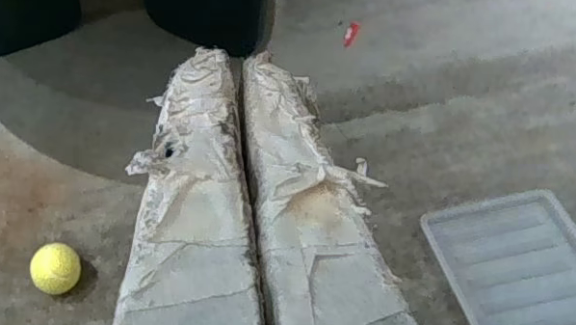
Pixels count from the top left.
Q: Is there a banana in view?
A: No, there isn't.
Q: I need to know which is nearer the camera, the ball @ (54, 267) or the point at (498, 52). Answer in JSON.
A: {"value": "ball @ (54, 267)"}
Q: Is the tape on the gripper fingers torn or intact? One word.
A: Torn
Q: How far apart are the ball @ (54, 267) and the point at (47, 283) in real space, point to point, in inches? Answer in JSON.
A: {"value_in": 0.8}
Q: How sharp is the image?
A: The image is somewhat soft and grainy, with little fine detail.
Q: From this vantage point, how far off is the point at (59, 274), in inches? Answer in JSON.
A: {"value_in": 30.5}
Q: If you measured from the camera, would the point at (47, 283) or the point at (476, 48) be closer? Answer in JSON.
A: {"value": "point at (47, 283)"}
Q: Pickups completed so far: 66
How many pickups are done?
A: 66 pickups
